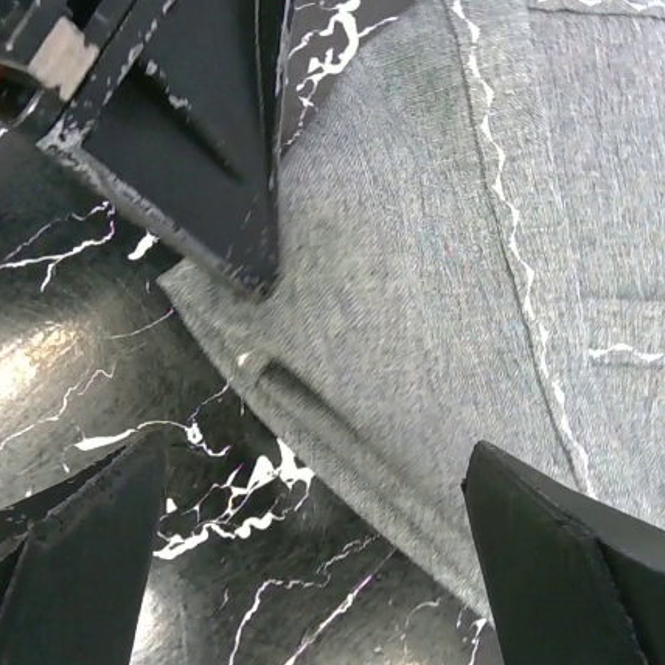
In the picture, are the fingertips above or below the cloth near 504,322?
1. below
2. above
1. below
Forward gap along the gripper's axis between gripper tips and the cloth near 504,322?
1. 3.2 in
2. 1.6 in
1. 3.2 in
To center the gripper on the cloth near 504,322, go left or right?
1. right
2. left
1. right
